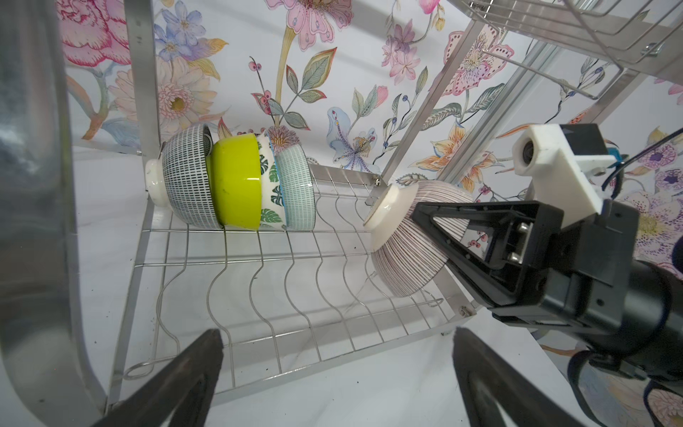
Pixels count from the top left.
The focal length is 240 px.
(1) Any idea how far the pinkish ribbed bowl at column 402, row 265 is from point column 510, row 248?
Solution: about 7.2 centimeters
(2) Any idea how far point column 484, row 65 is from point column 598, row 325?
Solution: about 55.4 centimeters
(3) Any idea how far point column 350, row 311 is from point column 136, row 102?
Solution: about 34.1 centimeters
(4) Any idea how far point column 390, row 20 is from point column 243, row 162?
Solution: about 35.3 centimeters
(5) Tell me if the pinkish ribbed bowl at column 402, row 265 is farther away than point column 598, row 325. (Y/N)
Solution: Y
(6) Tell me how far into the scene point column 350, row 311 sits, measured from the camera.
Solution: about 32.4 centimeters
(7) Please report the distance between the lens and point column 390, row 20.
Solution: about 40.9 centimeters
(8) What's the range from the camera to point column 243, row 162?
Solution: about 25.1 centimeters
